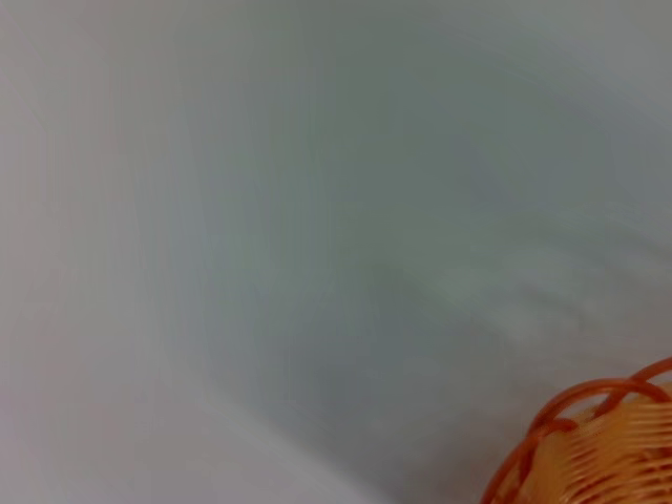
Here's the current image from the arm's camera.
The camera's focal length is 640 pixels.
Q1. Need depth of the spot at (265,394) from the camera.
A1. roughly 9.1 inches

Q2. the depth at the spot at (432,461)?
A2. roughly 8.8 inches

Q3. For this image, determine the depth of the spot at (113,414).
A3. roughly 9.3 inches

